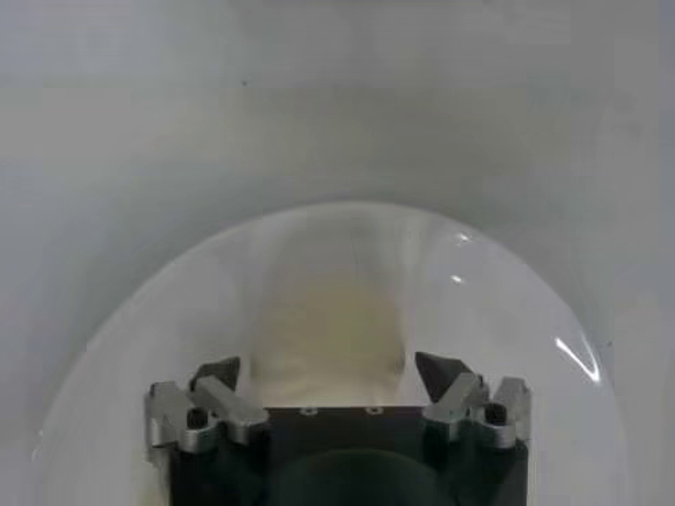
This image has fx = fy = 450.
Is it more than 17 cm from the camera to the bun located at (x=327, y=330)?
[a] No
[b] Yes
-> [b]
Is it more than 42 cm from the camera to pixel (x=374, y=184)?
[a] No
[b] Yes
-> [a]
Is it more than 16 cm from the camera to pixel (x=513, y=145)?
[a] No
[b] Yes
-> [b]
Is it more than 13 cm from the camera to pixel (x=609, y=95)?
[a] No
[b] Yes
-> [b]
Is it more than 11 cm from the camera to pixel (x=68, y=213)?
[a] No
[b] Yes
-> [b]
Is it more than 8.5 cm from the camera to pixel (x=340, y=425)?
[a] No
[b] Yes
-> [b]
